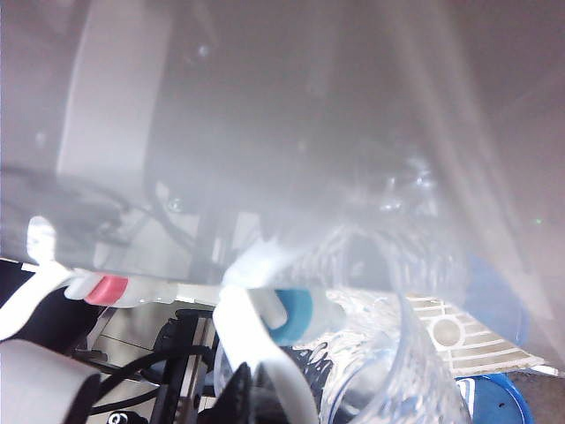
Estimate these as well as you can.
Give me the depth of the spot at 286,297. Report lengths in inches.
4.9 inches
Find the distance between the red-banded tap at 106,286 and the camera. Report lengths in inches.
7.3 inches
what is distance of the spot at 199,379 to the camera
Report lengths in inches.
6.9 inches
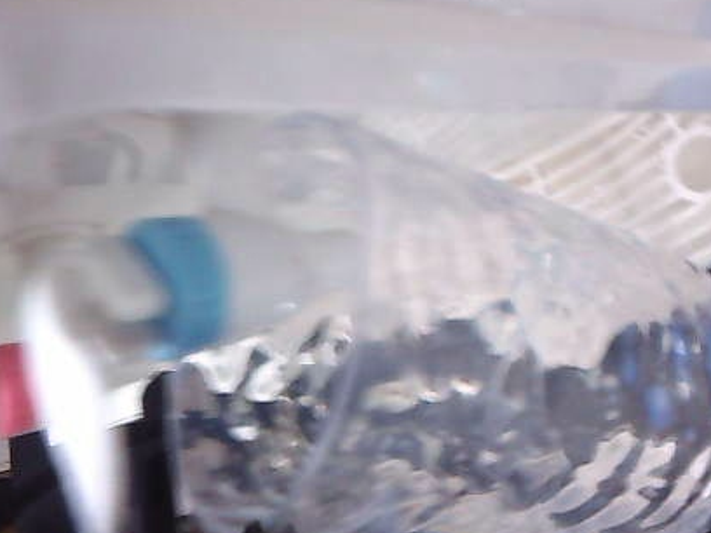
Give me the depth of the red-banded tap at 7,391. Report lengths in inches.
8.1 inches
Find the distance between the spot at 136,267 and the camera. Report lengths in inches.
4.9 inches
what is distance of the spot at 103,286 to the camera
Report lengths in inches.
4.7 inches
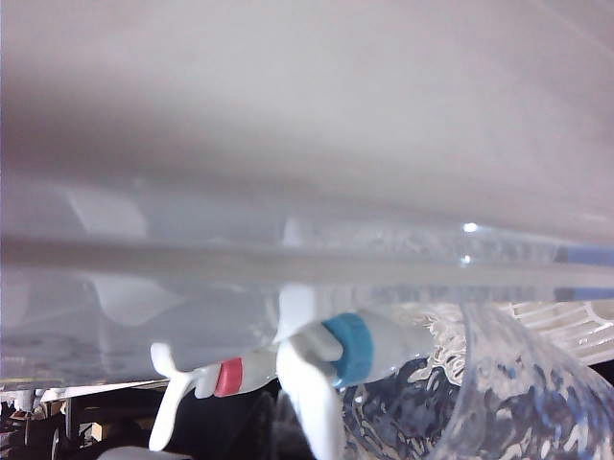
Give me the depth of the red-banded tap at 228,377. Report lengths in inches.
8.8 inches
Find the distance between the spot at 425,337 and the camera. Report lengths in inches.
6.6 inches
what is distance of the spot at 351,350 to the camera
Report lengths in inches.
5.5 inches
